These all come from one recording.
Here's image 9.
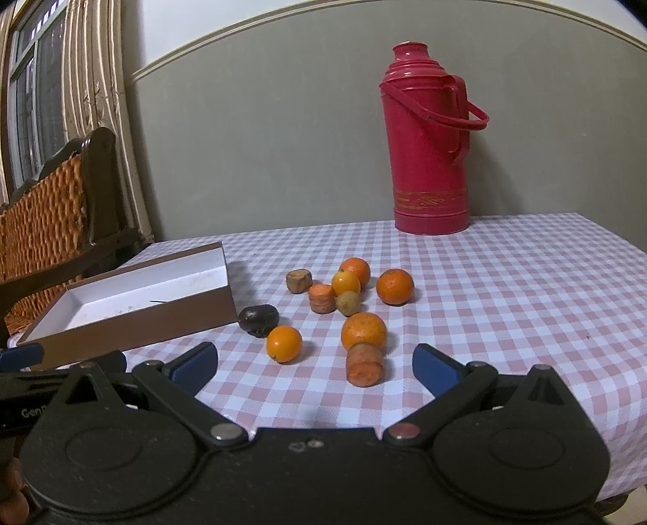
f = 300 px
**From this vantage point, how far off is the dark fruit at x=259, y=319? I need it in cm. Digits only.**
28.8

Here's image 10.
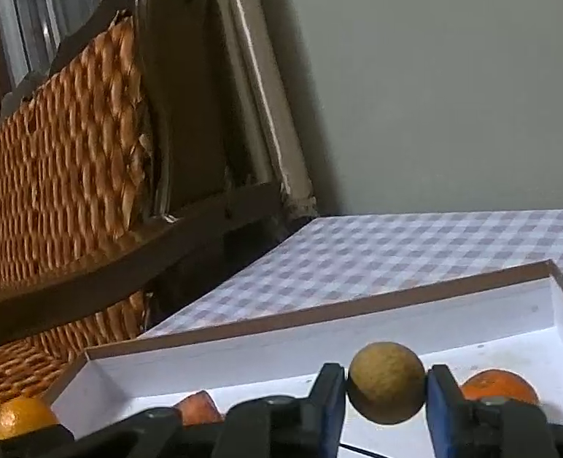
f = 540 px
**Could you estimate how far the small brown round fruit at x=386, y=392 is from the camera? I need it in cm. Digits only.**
12.8

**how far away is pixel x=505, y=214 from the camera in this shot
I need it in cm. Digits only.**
51.7

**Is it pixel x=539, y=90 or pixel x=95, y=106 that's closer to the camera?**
pixel x=539, y=90

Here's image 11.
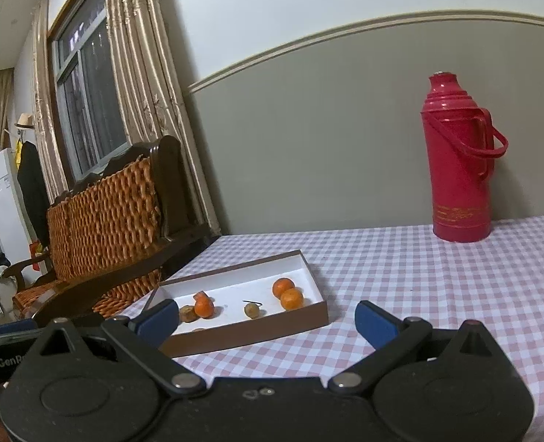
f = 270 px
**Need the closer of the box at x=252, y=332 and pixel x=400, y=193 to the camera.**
box at x=252, y=332

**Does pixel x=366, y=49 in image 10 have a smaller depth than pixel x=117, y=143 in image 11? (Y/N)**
Y

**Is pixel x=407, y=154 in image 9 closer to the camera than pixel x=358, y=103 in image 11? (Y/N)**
Y

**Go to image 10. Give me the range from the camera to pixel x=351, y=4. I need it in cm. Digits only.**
62.4

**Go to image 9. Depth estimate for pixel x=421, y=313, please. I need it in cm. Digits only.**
29.5

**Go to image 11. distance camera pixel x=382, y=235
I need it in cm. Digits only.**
64.4

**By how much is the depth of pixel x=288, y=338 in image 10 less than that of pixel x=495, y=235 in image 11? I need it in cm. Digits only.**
13.5

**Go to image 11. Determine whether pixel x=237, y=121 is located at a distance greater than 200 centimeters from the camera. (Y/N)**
N

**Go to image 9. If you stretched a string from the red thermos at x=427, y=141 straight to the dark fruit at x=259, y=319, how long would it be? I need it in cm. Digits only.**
39.2

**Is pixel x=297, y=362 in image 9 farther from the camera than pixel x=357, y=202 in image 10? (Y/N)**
N

